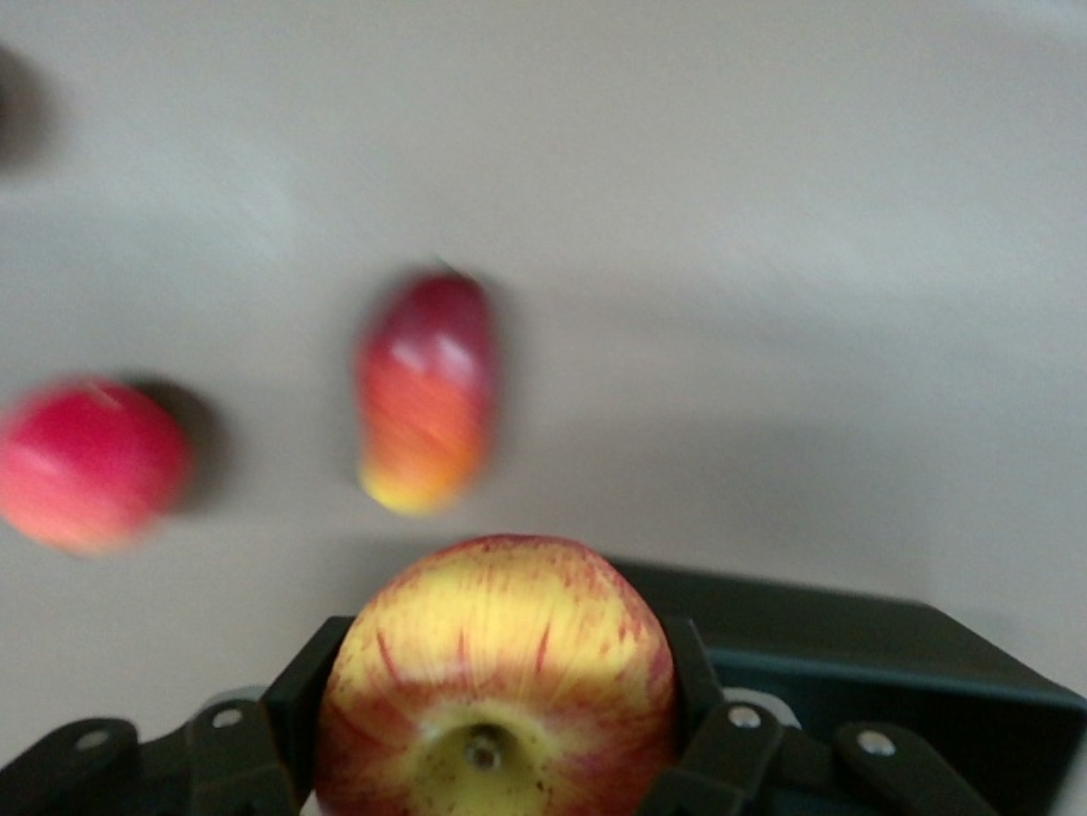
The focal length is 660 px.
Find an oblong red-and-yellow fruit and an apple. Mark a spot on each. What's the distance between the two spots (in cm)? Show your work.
Oblong red-and-yellow fruit: pixel (427, 413), depth ≈ 30.0 cm
Apple: pixel (498, 682), depth ≈ 11.8 cm
Gap in the image plane ≈ 6.7 cm
Depth gap = 30.0 − 11.8 = 18.2 cm
Straight-line distance = √(gap in the image plane² + depth gap²) = √(6.7² + 18.2²) = 19.4 cm
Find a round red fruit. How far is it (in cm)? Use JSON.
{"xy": [90, 463], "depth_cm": 28.7}
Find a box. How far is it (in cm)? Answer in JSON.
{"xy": [848, 657], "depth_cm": 30.8}
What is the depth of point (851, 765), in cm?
10.0
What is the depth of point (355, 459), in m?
0.360
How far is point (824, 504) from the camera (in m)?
0.386
